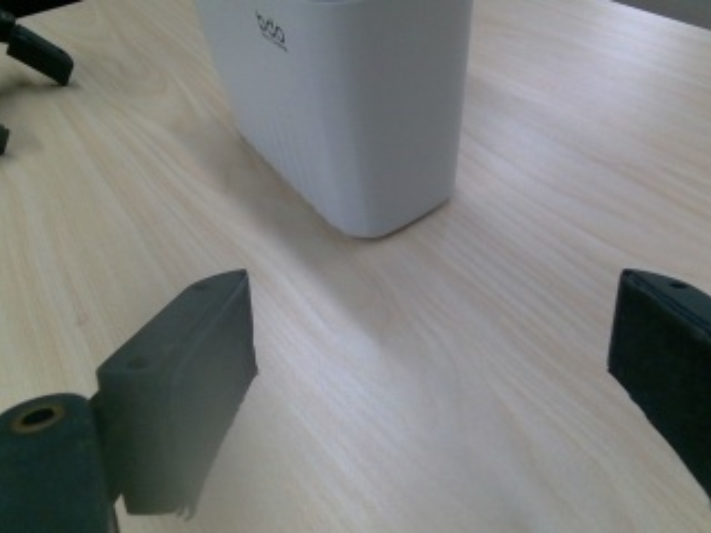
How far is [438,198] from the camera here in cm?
23.1

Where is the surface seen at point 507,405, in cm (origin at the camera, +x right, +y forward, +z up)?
(5.6, 17.2, -5.1)

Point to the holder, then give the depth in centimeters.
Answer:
(349, 105), 17.3 centimeters

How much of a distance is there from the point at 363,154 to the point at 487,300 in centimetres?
8.0

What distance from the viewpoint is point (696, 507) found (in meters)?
0.143

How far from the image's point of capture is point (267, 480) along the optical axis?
0.545ft

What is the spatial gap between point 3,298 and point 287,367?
14.5 centimetres

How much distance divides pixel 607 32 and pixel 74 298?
0.388 m

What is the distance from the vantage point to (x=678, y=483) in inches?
5.84

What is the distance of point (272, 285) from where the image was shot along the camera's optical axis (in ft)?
0.731

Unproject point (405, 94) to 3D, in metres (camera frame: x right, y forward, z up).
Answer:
(0.019, 0.178, 0.064)

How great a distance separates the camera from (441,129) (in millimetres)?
202

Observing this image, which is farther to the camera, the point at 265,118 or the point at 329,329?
the point at 265,118

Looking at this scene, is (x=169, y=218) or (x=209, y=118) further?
(x=209, y=118)

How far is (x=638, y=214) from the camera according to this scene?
0.739ft

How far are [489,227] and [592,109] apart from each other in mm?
123

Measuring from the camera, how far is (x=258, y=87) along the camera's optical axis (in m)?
0.219

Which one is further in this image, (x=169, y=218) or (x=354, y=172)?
(x=169, y=218)
